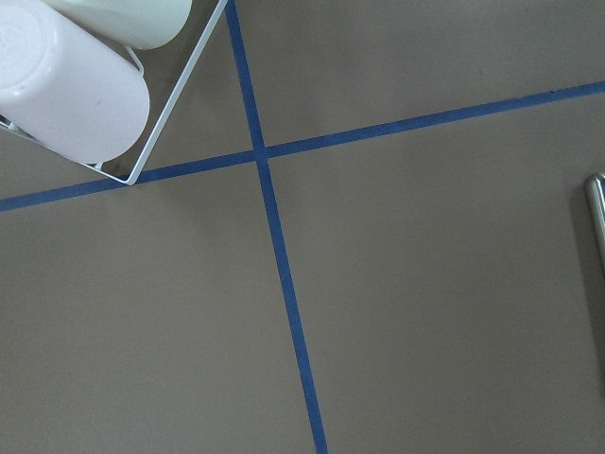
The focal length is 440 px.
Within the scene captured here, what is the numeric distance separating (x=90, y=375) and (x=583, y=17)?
53.2cm

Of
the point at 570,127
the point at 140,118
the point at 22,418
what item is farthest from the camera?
the point at 570,127

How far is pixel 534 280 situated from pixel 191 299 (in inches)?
11.68

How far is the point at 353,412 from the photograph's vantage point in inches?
14.70

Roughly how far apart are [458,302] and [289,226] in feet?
0.523

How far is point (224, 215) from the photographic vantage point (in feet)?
1.225

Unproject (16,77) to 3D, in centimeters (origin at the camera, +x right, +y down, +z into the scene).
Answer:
(-13.6, -7.3, 20.8)

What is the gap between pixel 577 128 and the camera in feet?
1.279

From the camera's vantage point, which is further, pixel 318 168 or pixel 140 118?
pixel 318 168

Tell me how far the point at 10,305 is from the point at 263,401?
224mm

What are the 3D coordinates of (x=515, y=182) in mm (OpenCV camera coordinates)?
(187, -42, 386)

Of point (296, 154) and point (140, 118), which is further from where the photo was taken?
point (296, 154)

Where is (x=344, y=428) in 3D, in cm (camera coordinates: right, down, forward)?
(3.5, 16.9, 37.3)

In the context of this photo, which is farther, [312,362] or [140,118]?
[312,362]

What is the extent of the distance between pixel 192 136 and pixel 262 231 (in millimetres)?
100

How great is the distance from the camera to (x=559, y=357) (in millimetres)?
383

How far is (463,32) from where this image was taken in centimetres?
38.8

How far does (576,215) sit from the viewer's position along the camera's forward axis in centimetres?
38.7

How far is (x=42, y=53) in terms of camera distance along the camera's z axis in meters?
0.210

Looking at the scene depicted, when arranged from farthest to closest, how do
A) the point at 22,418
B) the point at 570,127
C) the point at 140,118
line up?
the point at 570,127, the point at 22,418, the point at 140,118

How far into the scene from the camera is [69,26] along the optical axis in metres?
0.222

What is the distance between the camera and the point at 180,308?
369 mm

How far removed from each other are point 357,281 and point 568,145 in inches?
8.80
